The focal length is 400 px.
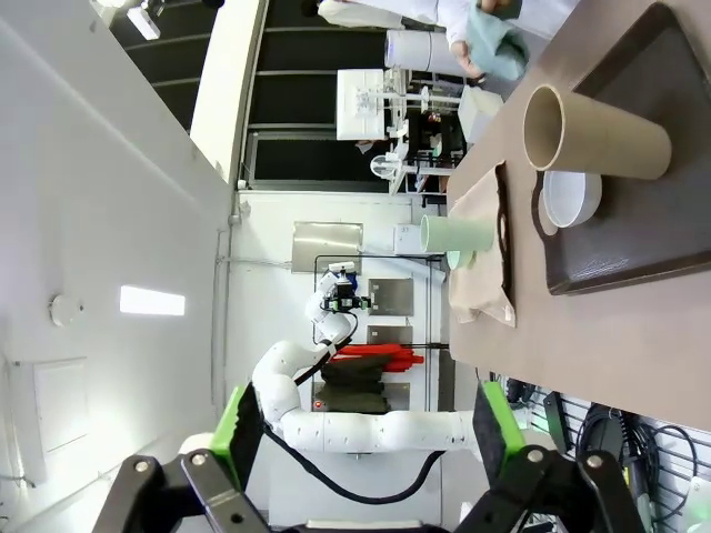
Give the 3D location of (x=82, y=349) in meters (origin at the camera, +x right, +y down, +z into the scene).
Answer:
(-1.541, 0.404, 1.837)

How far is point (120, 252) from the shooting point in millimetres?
2292

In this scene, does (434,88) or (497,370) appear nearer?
(497,370)

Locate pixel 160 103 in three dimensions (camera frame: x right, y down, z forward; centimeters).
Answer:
(-152.0, -130.7, 260.3)

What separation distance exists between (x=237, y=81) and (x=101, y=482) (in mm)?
4501

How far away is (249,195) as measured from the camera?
4.75 m

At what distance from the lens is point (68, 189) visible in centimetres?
168.3

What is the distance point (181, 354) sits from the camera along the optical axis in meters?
3.32

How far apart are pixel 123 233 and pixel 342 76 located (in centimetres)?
231.6

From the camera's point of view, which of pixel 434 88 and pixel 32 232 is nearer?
pixel 32 232

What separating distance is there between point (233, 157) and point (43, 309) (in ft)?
10.96

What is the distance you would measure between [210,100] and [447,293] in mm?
3696

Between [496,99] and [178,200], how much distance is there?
270.4cm

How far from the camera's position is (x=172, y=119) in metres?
2.88

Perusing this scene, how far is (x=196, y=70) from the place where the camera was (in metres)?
4.86

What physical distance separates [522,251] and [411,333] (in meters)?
3.85

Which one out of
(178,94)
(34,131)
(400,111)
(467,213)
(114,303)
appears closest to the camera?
(467,213)

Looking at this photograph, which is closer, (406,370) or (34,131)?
(34,131)

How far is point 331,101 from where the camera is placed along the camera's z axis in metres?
4.92

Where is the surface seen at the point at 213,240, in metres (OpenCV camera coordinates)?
(-1.604, -0.391, 4.185)

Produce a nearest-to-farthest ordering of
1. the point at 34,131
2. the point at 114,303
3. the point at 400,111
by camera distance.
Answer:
the point at 34,131
the point at 114,303
the point at 400,111

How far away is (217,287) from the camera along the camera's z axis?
435.5cm

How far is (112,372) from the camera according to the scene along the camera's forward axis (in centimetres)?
214.7
